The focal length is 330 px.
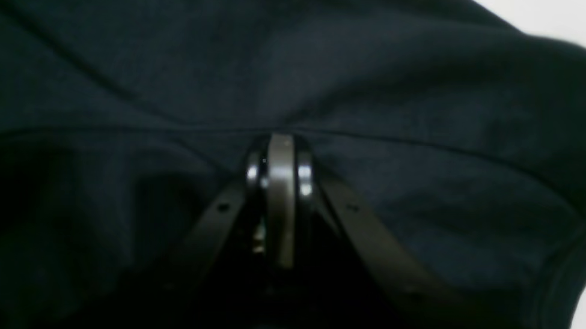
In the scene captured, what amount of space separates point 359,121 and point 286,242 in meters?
0.072

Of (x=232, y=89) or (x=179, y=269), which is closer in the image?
(x=179, y=269)

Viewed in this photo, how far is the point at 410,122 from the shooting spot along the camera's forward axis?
147 millimetres

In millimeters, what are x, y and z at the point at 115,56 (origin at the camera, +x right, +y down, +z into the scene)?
(-77, -47, 141)

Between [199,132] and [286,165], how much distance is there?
0.210ft

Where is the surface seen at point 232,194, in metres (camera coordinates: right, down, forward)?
(-0.016, 0.008, 0.088)

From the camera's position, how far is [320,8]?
0.484ft

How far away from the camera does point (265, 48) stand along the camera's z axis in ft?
0.481

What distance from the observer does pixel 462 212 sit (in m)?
0.146

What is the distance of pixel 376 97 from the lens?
0.474 feet

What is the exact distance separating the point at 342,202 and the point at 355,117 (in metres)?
0.069

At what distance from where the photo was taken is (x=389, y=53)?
0.466 feet

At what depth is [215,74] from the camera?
0.145m

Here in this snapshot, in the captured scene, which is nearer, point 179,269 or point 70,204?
point 179,269

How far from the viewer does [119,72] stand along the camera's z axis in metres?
0.141

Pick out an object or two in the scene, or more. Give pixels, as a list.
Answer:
- T-shirt [410,74]
